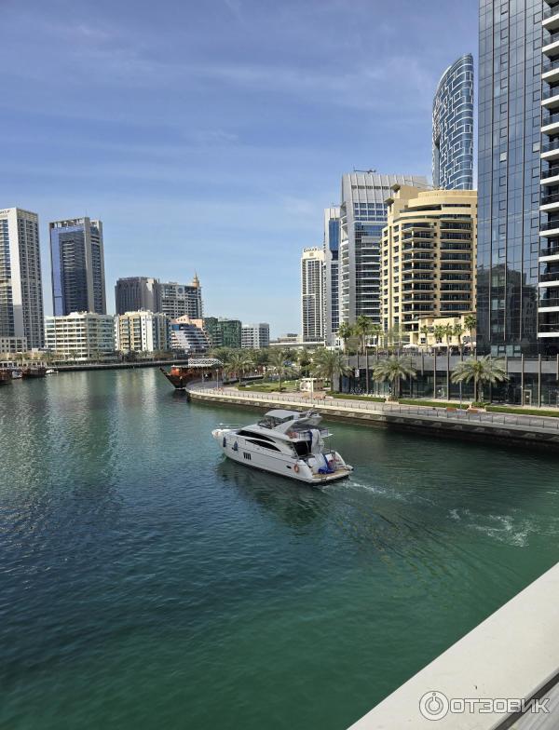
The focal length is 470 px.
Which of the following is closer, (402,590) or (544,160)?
(402,590)

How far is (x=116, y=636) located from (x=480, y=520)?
1002 inches

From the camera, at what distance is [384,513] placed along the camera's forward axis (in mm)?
36250

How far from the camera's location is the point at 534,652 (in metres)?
14.8

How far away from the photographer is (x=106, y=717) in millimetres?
16969

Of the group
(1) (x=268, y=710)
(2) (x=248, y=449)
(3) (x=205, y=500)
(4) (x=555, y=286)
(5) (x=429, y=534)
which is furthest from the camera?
(4) (x=555, y=286)

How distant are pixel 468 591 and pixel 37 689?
66.9 ft

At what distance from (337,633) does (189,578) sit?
9727mm

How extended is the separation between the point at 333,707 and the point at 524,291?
7726cm

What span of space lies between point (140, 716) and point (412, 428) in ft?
185

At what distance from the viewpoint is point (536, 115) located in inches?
3031

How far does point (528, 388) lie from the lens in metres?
72.0

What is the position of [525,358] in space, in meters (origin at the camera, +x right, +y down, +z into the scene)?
(37.90, -1.07, 71.94)

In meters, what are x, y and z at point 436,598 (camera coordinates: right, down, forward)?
(8.03, 11.94, 23.92)

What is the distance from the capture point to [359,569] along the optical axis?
27.4 m

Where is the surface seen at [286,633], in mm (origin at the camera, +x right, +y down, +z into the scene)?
(319, 12283, 21375)

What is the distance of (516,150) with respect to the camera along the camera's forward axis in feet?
261

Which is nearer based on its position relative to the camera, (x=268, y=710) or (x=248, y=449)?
(x=268, y=710)

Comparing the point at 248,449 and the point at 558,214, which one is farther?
the point at 558,214

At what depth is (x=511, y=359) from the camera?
2908 inches

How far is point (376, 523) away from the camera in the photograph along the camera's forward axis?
34.3 metres

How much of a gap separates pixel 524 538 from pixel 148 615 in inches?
941

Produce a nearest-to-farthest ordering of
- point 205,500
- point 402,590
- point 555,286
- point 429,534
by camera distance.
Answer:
1. point 402,590
2. point 429,534
3. point 205,500
4. point 555,286
